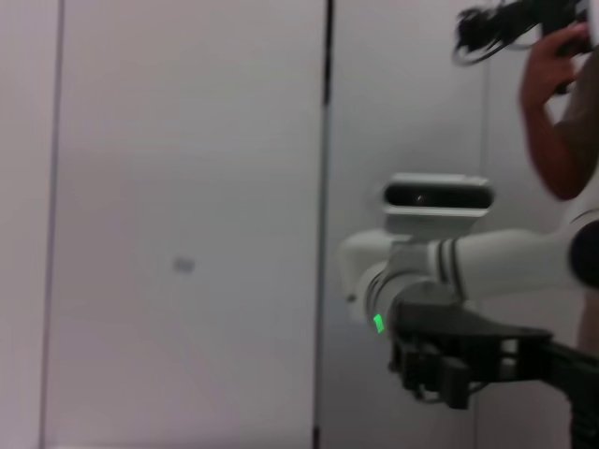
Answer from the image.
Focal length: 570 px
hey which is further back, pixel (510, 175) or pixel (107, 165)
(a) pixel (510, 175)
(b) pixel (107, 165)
(a)
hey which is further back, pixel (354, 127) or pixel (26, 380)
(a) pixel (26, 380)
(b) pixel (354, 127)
(b)
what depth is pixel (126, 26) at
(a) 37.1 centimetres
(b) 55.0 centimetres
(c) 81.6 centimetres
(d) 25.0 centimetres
(c)
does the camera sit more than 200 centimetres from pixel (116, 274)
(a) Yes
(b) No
(b)
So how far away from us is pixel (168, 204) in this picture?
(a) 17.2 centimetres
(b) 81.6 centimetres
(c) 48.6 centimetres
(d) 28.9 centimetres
(b)
